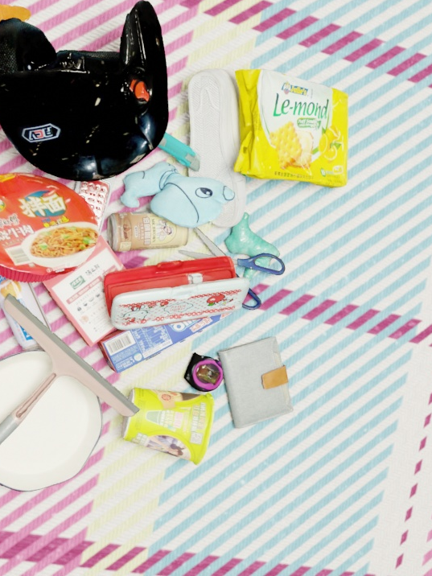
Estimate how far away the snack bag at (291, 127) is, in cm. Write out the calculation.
Edges: (276, 72), (276, 179)
True size ≈ 16.6 cm
Size in pixels = 179 − 72 = 107 px
Focal length ≈ 740 px
Distance from the camera = focal length × true size ÷ size in pixels = 740 × 16.6 ÷ 107 = 114.8 cm
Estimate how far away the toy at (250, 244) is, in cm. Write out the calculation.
Edges: (242, 218), (283, 268)
True size ≈ 10.4 cm
Size in pixels = √((283 − 242)² + (268 − 218)²) = 65 px
Distance from the camera = focal length × true size ÷ size in pixels = 740 × 10.4 ÷ 65 = 118.4 cm
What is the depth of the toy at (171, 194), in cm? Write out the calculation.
Edges: (124, 177), (222, 211)
True size ≈ 15.4 cm
Size in pixels = √((222 − 124)² + (211 − 177)²) = 104 px
Distance from the camera = focal length × true size ÷ size in pixels = 740 × 15.4 ÷ 104 = 109.6 cm
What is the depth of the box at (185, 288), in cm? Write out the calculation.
Edges: (106, 307), (249, 283)
True size ≈ 20.8 cm
Size in pixels = √((249 − 106)² + (307 − 283)²) = 145 px
Distance from the camera = focal length × true size ÷ size in pixels = 740 × 20.8 ÷ 145 = 106.2 cm
